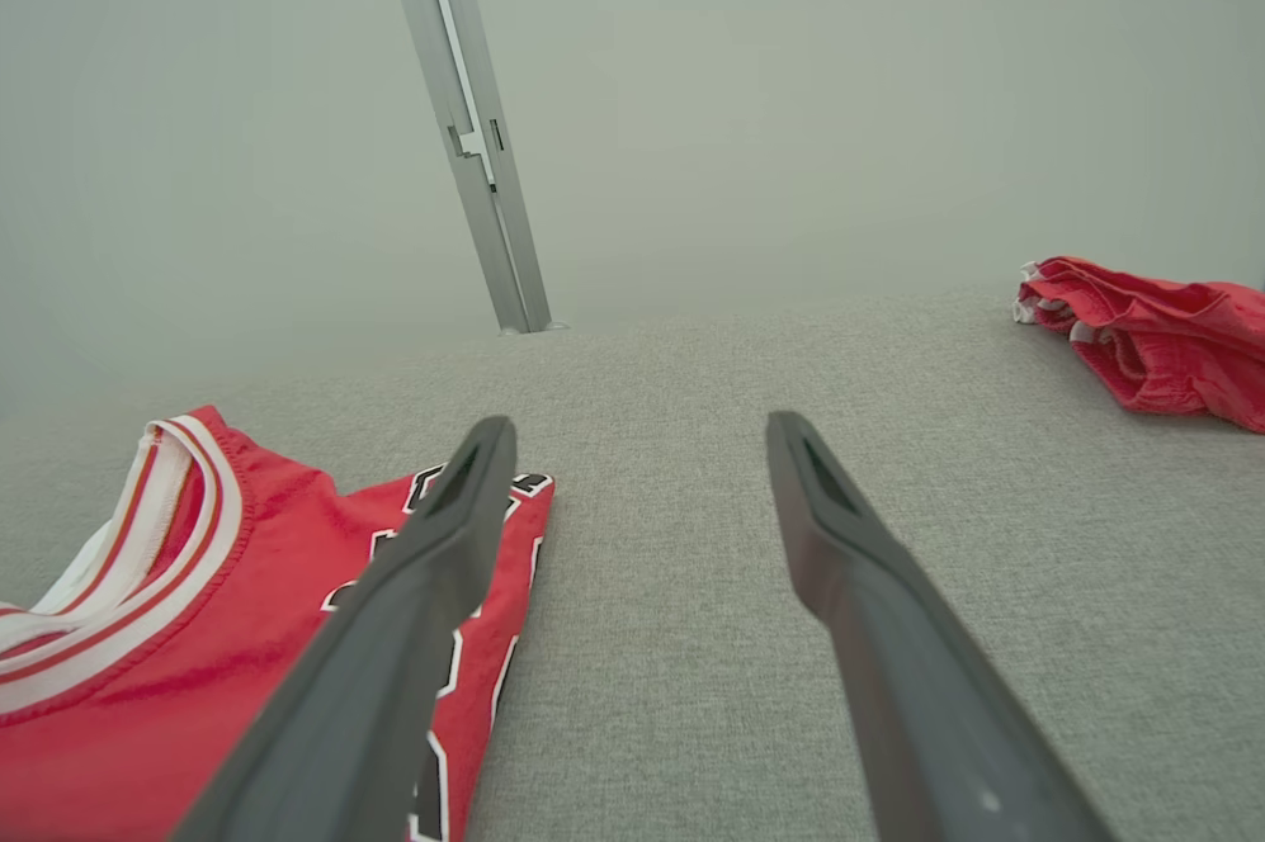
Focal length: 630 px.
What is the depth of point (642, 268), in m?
0.814
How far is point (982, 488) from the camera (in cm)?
26.8
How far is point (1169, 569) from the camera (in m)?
0.221
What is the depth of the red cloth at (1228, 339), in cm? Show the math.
Physical size ~ 5.9 cm
Edges: (1215, 415), (1238, 286)
Apparent size = sqrt((1238 - 1215)**2 + (415 - 286)**2) = 131 px
Distance from the camera = focal length * physical size / apparent size = 630 * 5.9 / 131 = 28.4 cm
